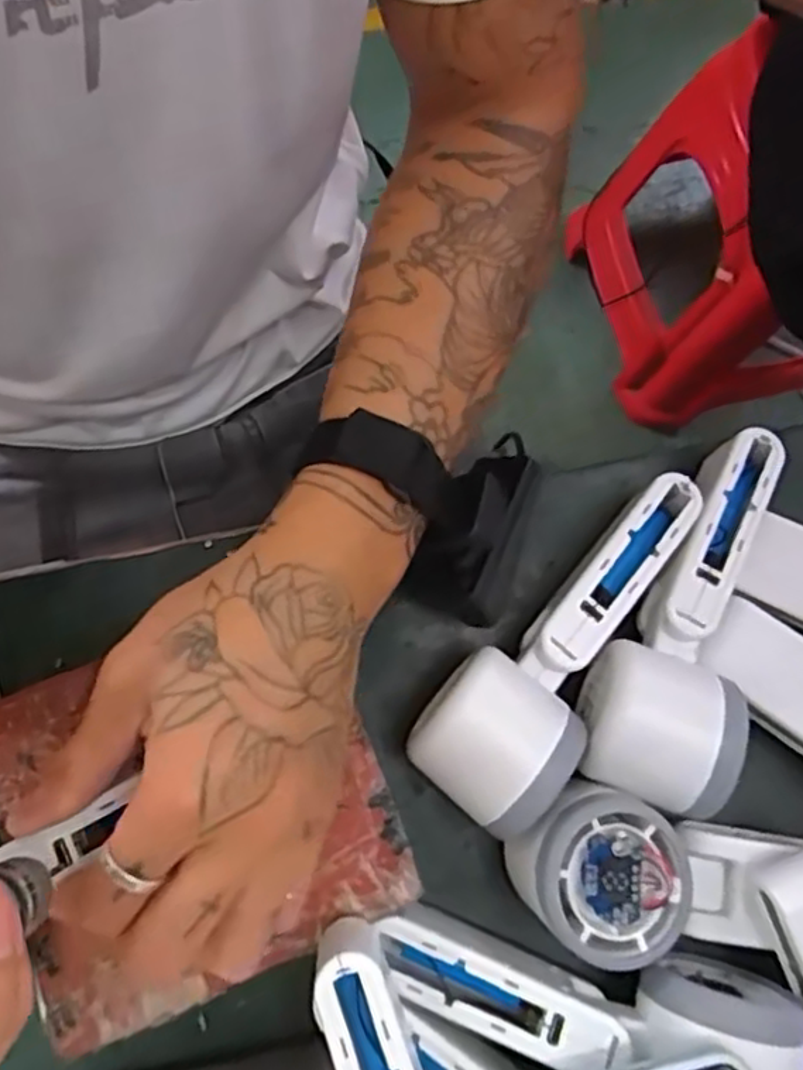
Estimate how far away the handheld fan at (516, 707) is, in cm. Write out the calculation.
Opposite edges: (700, 491), (432, 781)
Physical size: about 17.1 cm
Size in pixels = sqrt((700 - 432)^2 + (781 - 491)^2) = 395 px
Focal length: about 810 px
Depth = focal length * physical size / size in pixels = 810 * 17.1 / 395 = 35.1 cm
